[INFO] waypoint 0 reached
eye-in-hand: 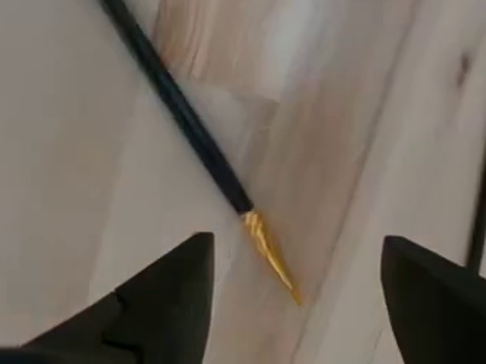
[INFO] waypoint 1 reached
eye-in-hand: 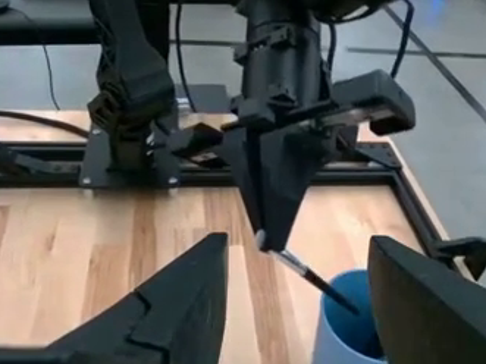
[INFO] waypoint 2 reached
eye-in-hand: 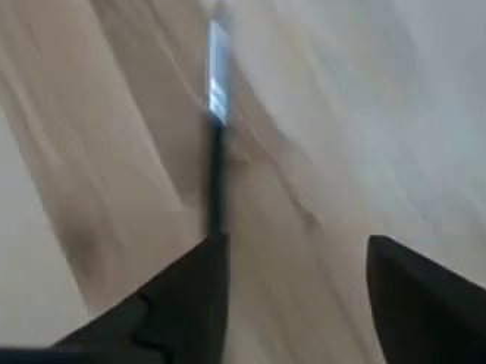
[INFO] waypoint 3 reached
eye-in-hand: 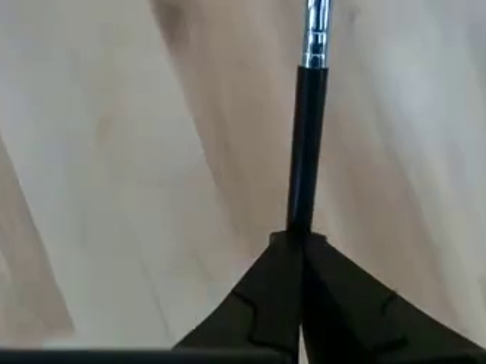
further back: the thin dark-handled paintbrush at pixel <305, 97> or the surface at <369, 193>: The surface at <369, 193>
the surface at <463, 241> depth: 20 cm
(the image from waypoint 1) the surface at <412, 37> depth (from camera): 337 cm
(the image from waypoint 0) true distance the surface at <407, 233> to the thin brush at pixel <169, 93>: 10 cm
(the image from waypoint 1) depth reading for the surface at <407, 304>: 8 cm
